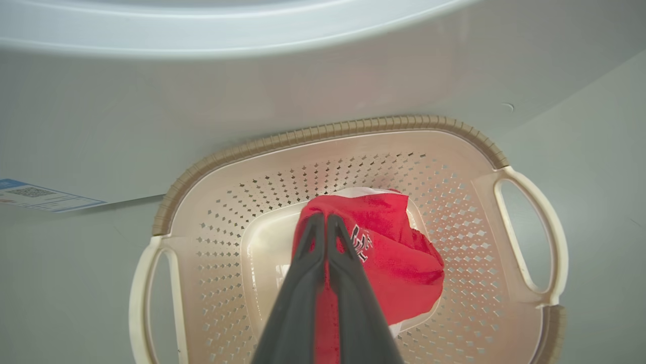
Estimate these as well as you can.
10in: is the basket at x=328, y=132 farther than that from the camera? no
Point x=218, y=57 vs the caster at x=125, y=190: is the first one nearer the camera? not found
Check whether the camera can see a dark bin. no
